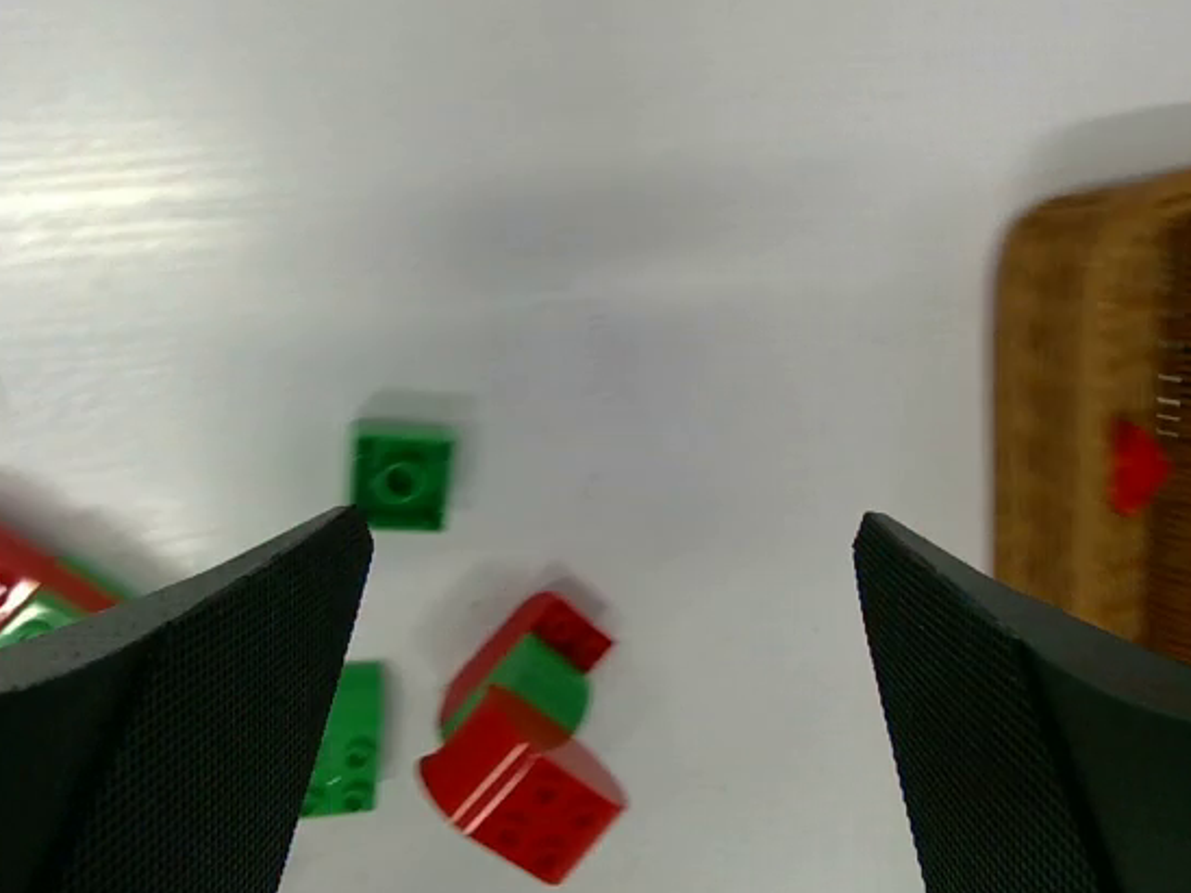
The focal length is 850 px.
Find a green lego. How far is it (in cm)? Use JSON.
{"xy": [344, 781], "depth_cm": 28.4}
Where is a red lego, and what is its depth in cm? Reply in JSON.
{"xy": [522, 787], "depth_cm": 24.8}
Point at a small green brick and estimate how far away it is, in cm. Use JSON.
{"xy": [531, 672], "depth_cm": 28.9}
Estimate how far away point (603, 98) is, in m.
0.289
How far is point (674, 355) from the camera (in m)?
0.319
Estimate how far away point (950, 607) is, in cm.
10.3
